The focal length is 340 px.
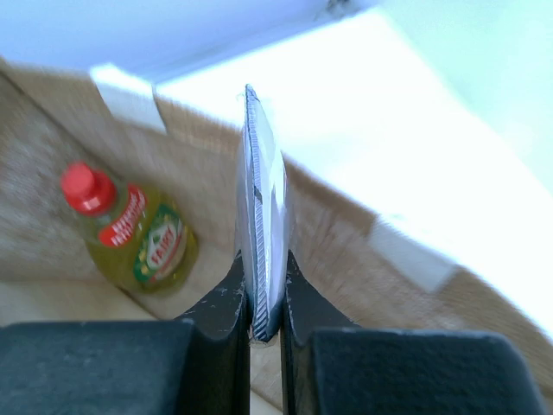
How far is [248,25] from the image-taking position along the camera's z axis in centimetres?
60.1

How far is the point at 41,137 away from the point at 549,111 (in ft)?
1.66

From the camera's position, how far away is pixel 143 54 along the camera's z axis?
56.0 centimetres

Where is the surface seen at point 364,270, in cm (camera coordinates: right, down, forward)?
(5.5, 3.7, 21.1)

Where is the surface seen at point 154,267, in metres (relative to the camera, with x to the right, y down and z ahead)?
(-0.117, 0.055, 0.322)

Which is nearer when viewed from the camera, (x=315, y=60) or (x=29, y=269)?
(x=29, y=269)

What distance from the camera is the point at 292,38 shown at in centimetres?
57.0

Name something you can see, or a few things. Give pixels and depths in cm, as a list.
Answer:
- red cap (87, 188): 21.2 cm
- flat silvery-white tube (261, 191): 10.0 cm

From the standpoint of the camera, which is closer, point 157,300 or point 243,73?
point 157,300

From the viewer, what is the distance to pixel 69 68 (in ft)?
1.72

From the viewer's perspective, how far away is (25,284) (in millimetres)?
252

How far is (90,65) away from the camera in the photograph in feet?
1.76

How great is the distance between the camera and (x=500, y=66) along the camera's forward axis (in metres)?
0.42

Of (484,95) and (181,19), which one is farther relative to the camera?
(181,19)

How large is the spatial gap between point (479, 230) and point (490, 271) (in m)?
0.05

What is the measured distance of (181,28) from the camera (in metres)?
0.55

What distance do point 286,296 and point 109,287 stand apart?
318mm

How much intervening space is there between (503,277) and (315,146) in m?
0.28
